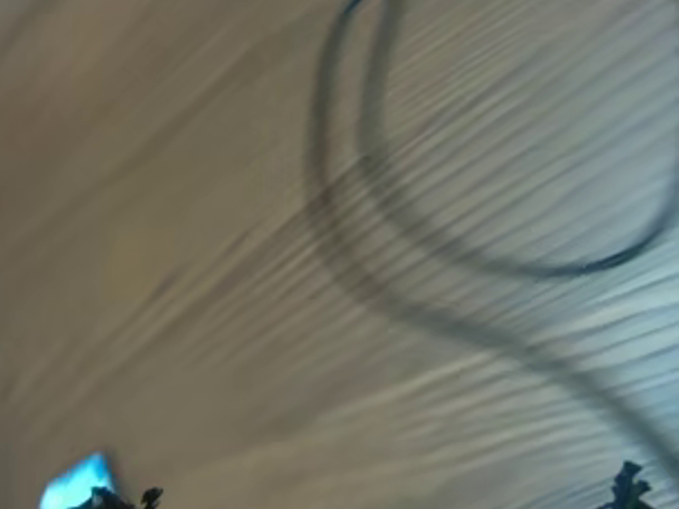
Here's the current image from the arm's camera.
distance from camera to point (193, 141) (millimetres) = 468
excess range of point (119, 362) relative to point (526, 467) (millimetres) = 161
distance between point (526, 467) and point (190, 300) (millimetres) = 232
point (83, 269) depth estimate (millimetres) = 522
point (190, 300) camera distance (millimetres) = 461
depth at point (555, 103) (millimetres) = 336
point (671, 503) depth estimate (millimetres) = 298
